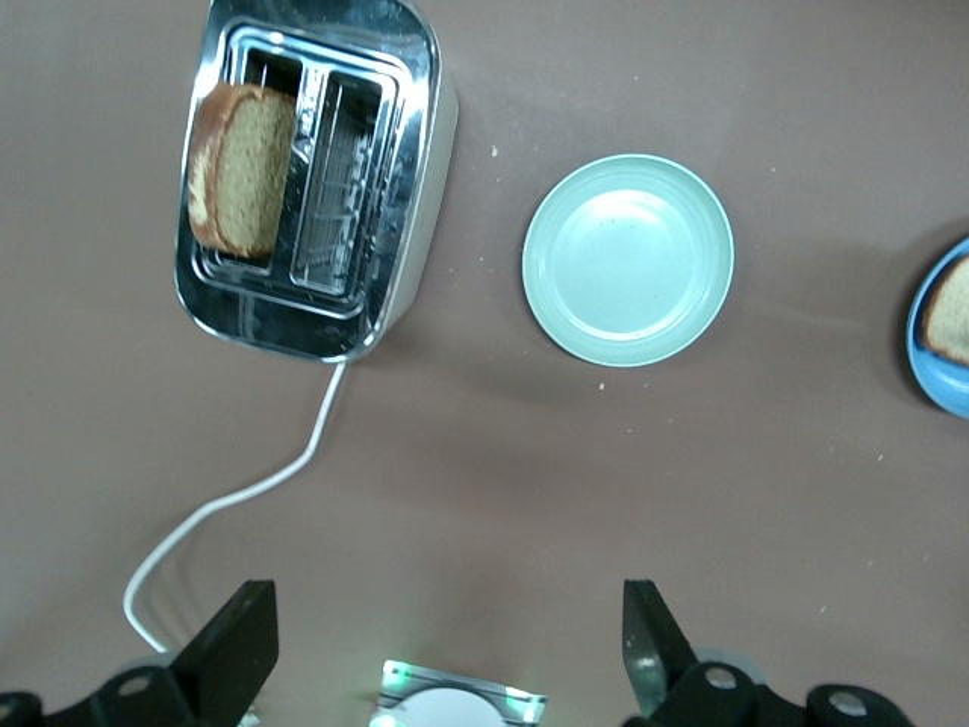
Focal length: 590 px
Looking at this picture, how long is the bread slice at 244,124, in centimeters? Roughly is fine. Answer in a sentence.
I make the bread slice at 244,124 about 10 cm.
